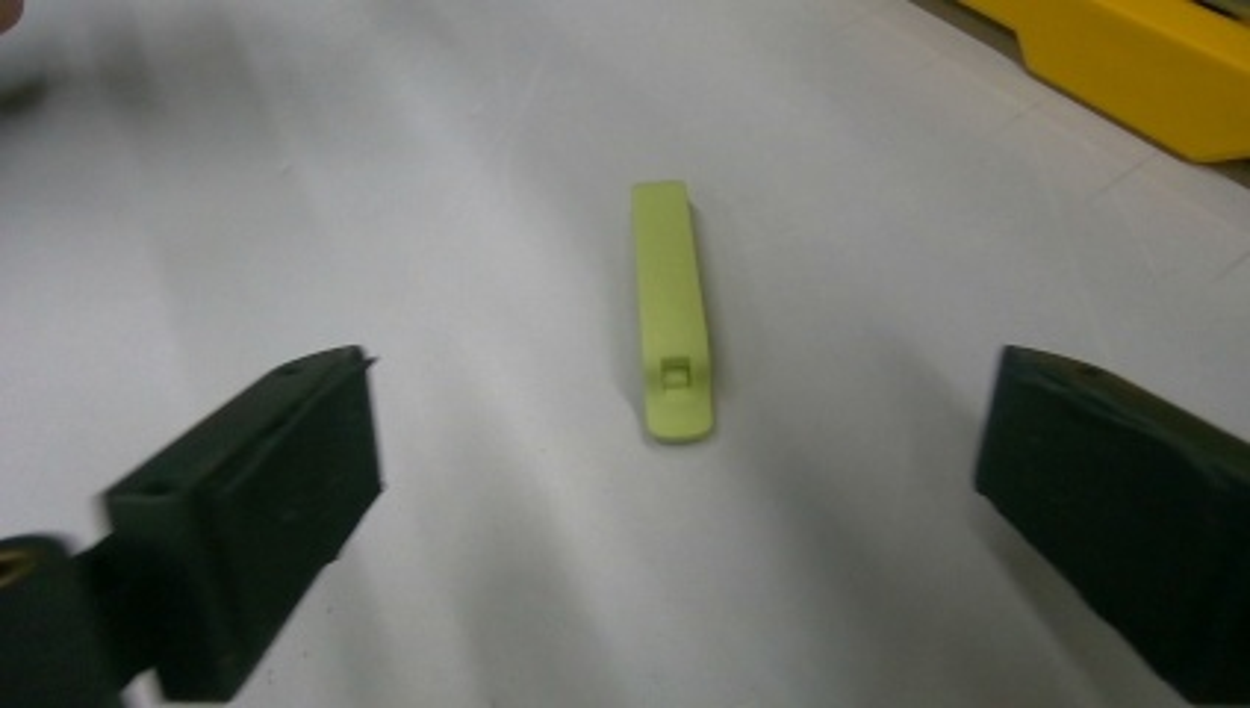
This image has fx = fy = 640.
depth of the clip at x=673, y=308
Answer in m. Roughly is fine. Tell me briefly. -> Close to 0.13 m.
